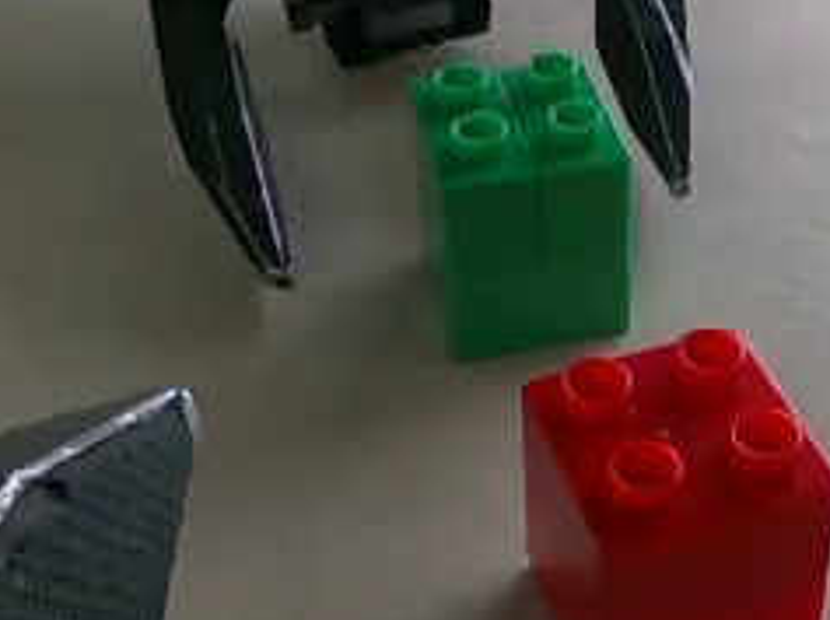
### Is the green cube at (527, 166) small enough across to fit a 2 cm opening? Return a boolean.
false

